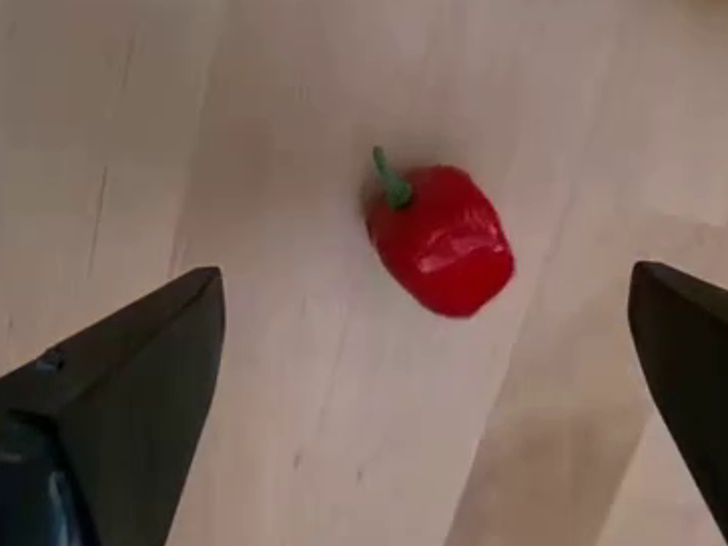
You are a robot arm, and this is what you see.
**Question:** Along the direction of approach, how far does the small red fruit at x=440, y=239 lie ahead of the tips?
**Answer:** 37 millimetres

